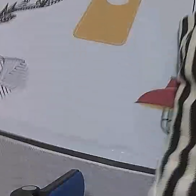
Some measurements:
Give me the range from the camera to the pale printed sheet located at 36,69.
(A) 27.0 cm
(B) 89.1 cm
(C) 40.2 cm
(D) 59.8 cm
A
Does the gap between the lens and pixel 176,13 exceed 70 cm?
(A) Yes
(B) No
B
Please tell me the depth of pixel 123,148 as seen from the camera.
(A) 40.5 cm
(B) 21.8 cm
B
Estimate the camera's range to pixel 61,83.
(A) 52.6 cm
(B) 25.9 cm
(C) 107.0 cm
B
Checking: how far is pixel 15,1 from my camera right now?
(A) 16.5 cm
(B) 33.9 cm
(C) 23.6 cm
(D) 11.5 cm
B
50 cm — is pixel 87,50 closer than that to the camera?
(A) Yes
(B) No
A
